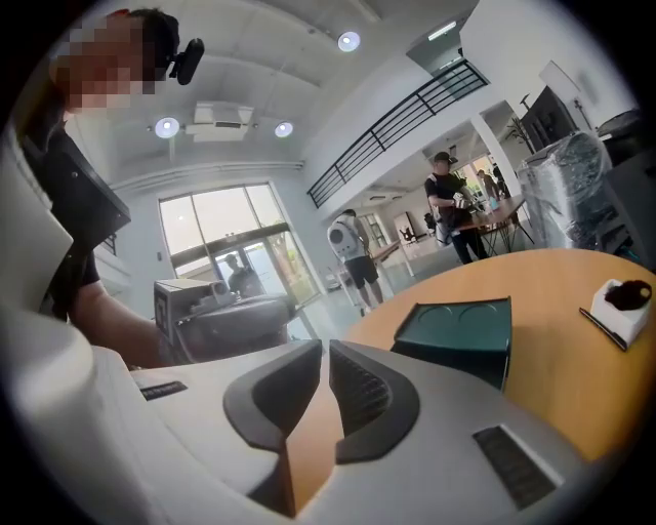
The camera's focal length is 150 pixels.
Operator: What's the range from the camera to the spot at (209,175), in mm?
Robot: 3735
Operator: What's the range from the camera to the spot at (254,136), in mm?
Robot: 4065
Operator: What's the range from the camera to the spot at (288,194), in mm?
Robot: 5530
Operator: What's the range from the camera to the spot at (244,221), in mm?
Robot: 4595
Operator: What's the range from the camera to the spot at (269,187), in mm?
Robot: 5394
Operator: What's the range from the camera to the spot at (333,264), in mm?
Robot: 5924
